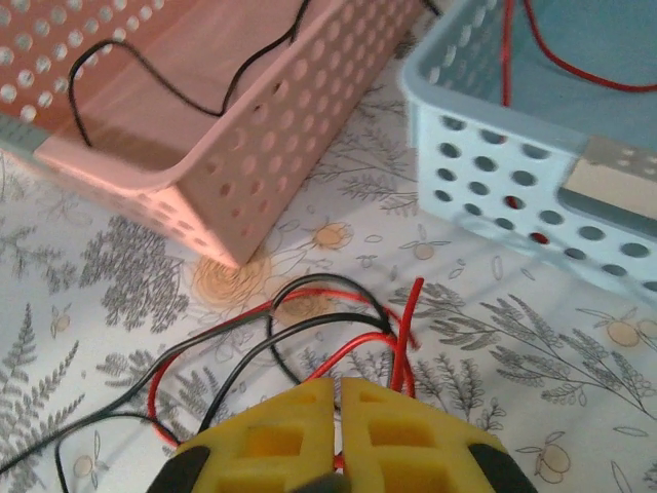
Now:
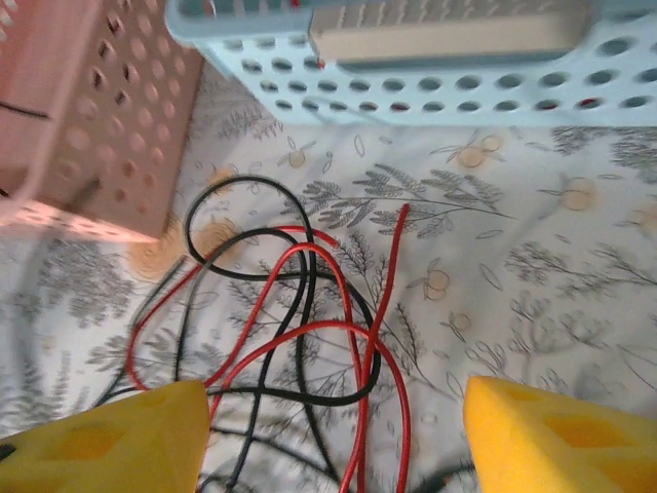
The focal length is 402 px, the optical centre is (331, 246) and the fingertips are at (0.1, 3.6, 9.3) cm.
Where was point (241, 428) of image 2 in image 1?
out of view
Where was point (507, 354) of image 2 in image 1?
out of view
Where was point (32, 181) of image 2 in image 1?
[184, 166]
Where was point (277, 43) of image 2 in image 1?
[505, 144]
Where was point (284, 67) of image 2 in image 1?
[485, 167]
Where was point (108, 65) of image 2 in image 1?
[294, 82]
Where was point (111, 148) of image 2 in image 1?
[254, 161]
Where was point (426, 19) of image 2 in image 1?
out of view
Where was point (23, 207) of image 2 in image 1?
[159, 188]
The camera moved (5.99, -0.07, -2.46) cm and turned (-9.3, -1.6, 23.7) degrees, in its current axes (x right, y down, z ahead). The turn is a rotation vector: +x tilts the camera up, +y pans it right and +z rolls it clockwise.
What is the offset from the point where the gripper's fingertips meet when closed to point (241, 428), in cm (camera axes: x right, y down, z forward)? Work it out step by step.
Match in image 1: out of view, so can't triangulate
Estimated depth ≈ 18.7 cm
Right of the camera = (x - centre x) × depth / focal length = (241 - 331) × 18.7 / 402 = -4.2 cm
Down from the camera = (y - centre y) × depth / focal length = (428 - 246) × 18.7 / 402 = 8.5 cm
Offset = (right, down, depth) - fingertips = (-4.2, 8.5, 18.7) - (0.1, 3.6, 9.3) = (-4.3, 4.9, 9.4) cm
Would the fingertips close on that exact spot? no
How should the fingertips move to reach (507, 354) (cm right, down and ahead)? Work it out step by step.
Match in image 1: out of view, so can't triangulate
Estimated depth ≈ 15.9 cm
Right of the camera = (x - centre x) × depth / focal length = (507 - 331) × 15.9 / 402 = 7.0 cm
Down from the camera = (y - centre y) × depth / focal length = (354 - 246) × 15.9 / 402 = 4.3 cm
Offset = (right, down, depth) - fingertips = (7.0, 4.3, 15.9) - (0.1, 3.6, 9.3) = (6.9, 0.7, 6.6) cm
Would the fingertips close on that exact spot? no
